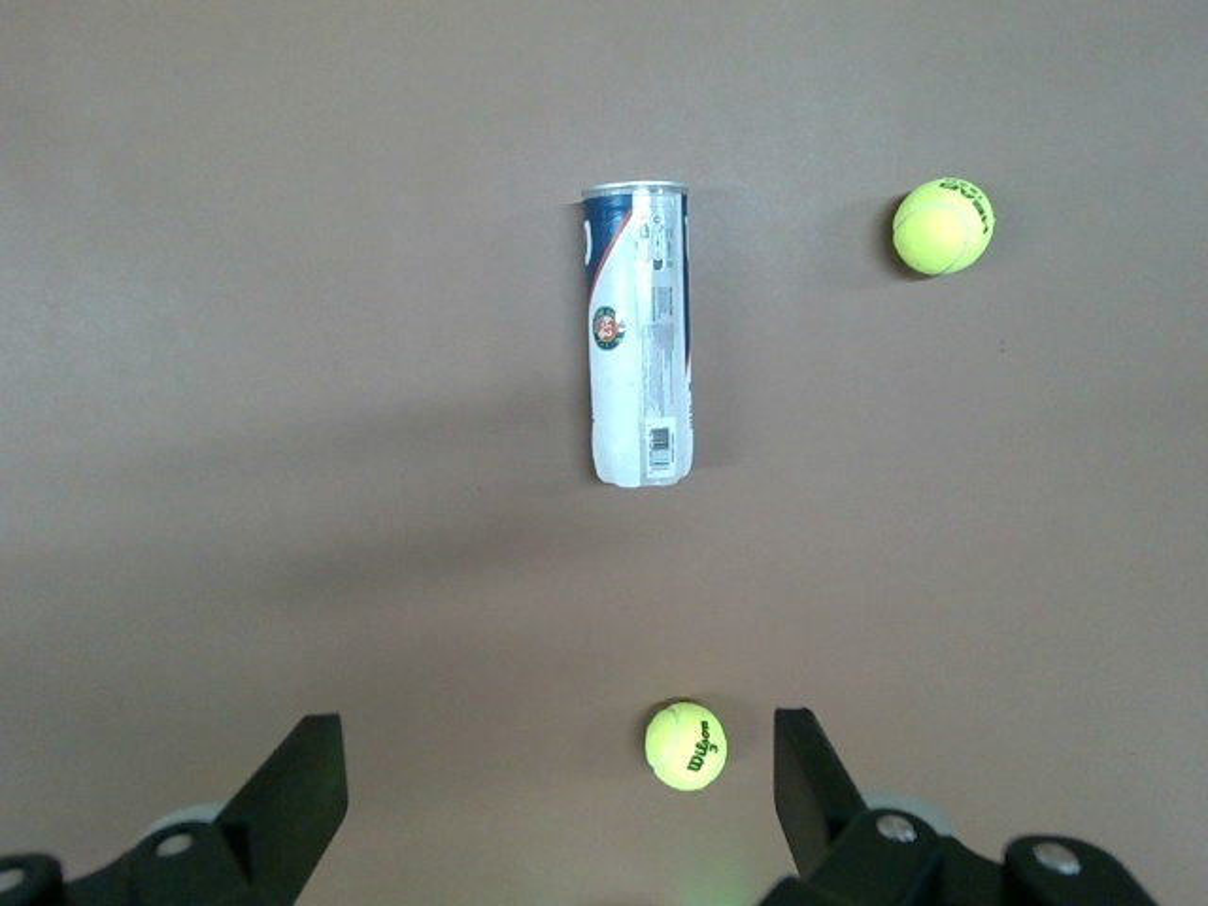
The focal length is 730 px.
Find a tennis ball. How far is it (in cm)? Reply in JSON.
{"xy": [946, 218], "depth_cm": 49.8}
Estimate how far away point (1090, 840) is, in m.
0.68
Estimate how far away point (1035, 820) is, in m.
0.67
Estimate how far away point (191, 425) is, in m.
0.58
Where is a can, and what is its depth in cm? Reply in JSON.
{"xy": [635, 221], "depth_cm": 47.8}
